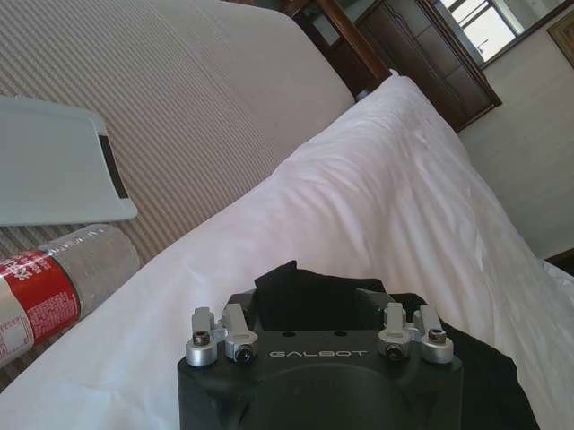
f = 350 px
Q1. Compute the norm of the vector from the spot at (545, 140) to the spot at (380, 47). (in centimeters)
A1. 160.5 cm

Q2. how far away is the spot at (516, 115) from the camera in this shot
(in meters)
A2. 2.930 m

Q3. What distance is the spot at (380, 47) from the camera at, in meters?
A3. 2.660 m

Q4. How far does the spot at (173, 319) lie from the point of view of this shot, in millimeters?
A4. 201 mm

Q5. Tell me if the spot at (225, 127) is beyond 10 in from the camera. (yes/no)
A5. Yes

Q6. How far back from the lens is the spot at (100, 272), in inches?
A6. 10.6 in

